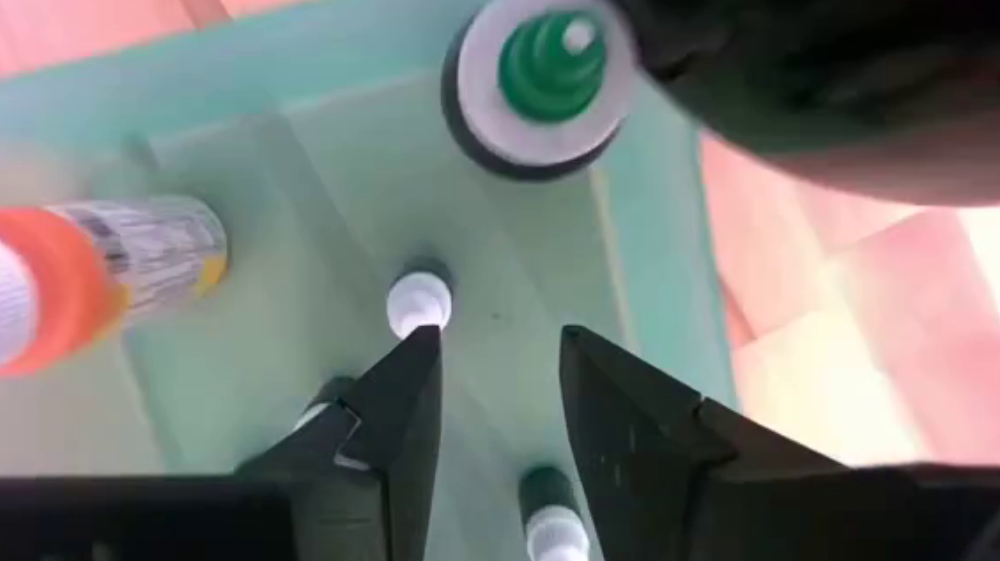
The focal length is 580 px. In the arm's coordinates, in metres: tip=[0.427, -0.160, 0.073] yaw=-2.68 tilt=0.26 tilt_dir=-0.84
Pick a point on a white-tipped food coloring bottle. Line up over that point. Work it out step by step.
White-tipped food coloring bottle: at (418, 303)
Going straight down, the gripper lands at: (508, 291)
Gap right in the image ≈ -0.022 m
Gap up in the image ≈ 0.005 m (measured parallel to the ground, though from here the point appears below the landing spot)
Image right, in the arm's axes = (cos(yaw), sin(yaw)) = (cos(-2.68), sin(-2.68)) = (-0.895, -0.445)
Image up, in the arm's axes = (-sin(yaw), cos(yaw)) = (0.445, -0.895)
Move = gap right × image right + gap up × image up = -0.022 × (-0.895, -0.445) + 0.005 × (0.445, -0.895) = (0.022, 0.005) m
Target = tip + move = (0.427, -0.160) + (0.022, 0.005) = (0.449, -0.155) m
Distance to move = √(0.022² + 0.005²) = 0.023 m
Already lined up (within 0.02 m)? 0.023 ≥ 0.02, so no
